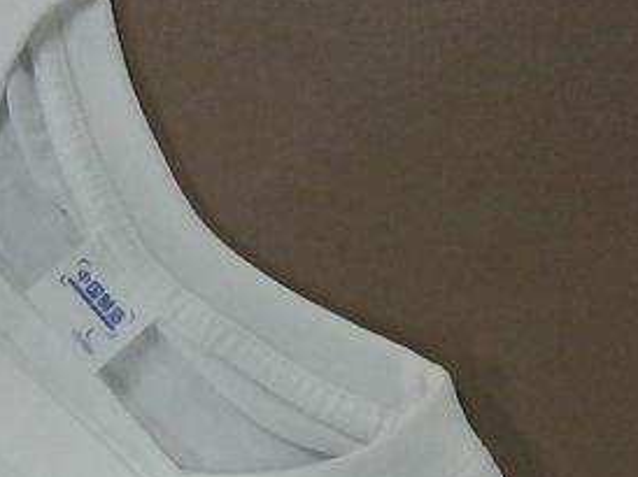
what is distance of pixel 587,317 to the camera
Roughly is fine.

approximately 284 mm

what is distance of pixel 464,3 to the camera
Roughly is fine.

approximately 282 mm

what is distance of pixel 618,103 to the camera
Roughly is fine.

approximately 277 mm

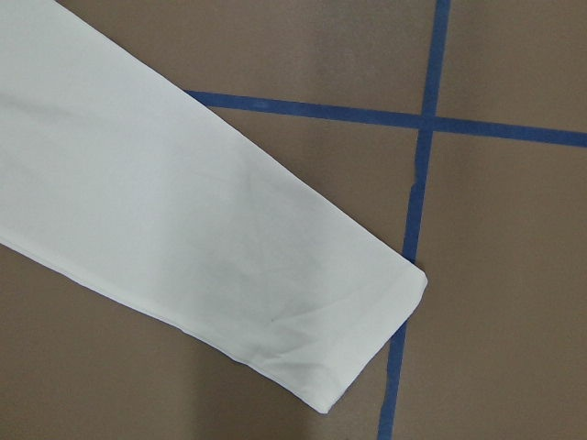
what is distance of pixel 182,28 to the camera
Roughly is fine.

approximately 317 mm

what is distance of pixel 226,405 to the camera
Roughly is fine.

approximately 317 mm

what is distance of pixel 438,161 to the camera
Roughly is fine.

approximately 301 mm

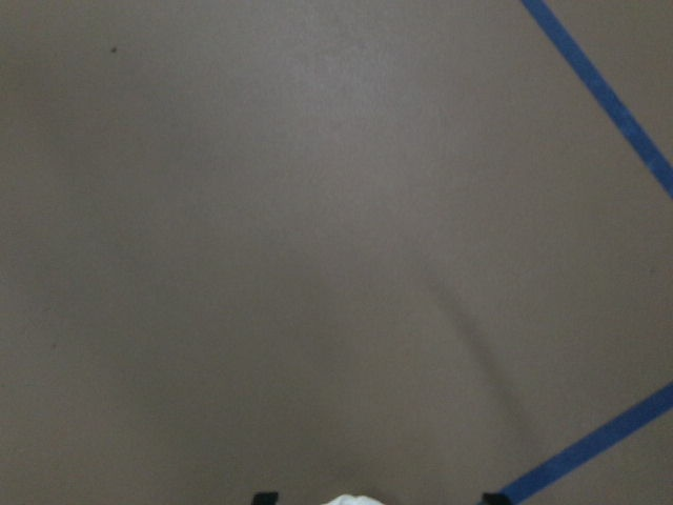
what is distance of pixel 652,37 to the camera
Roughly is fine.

approximately 256 mm

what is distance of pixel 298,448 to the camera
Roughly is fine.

approximately 246 mm

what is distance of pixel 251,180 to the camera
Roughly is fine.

approximately 269 mm

